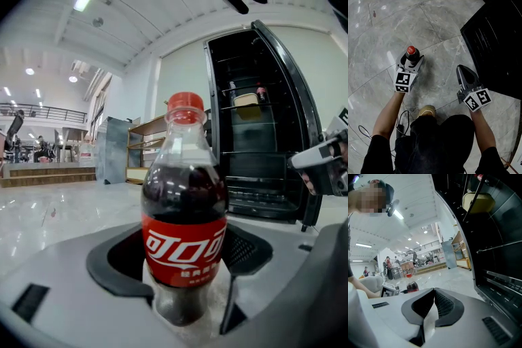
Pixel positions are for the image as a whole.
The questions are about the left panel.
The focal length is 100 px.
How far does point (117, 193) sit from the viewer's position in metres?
0.757

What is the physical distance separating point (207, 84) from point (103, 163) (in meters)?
1.690

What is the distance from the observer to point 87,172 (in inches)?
60.58

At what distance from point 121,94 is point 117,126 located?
69.80 inches

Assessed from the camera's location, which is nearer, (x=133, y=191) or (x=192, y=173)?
(x=192, y=173)

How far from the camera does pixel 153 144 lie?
3.349 feet

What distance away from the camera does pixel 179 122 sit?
0.224 ft

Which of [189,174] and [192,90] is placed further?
[192,90]

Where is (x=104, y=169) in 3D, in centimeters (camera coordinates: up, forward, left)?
(4.9, 109.6, 81.0)

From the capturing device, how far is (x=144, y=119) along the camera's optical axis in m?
1.490

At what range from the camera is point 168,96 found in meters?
1.443

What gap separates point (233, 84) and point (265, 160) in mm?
586

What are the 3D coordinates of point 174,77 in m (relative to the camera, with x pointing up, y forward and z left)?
(1.636, 1.358, 0.025)

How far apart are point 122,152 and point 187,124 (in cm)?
138.3

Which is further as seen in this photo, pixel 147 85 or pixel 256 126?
pixel 147 85

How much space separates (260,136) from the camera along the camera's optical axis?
462mm

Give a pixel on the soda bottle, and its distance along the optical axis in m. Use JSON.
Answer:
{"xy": [184, 217], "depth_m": 0.055}

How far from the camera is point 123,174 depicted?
1283 millimetres
